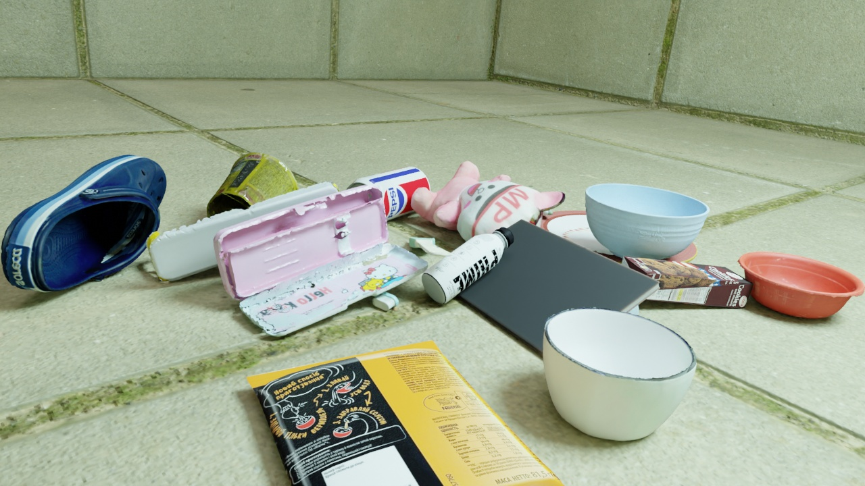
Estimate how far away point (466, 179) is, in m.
0.818
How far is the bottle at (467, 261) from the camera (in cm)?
68.3
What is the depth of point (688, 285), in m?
0.702
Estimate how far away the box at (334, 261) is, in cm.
63.7
